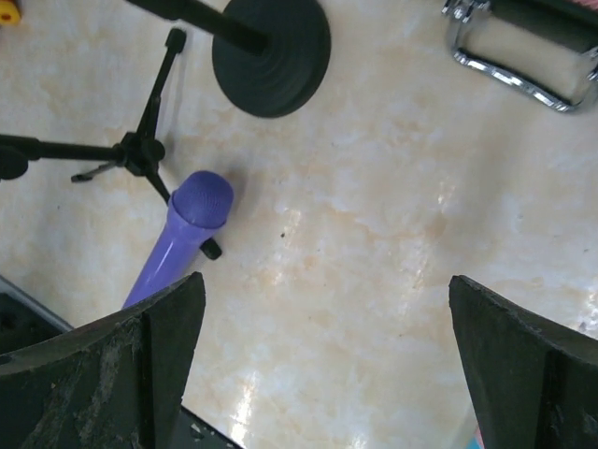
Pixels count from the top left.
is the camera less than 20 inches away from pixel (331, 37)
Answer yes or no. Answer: Yes
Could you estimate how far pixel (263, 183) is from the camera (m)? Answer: About 0.366 meters
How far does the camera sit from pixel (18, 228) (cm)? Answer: About 56.3 centimeters
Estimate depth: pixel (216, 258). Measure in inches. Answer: About 15.3 inches
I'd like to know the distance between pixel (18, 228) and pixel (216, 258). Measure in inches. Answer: About 13.3 inches
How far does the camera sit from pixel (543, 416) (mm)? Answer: About 79 millimeters
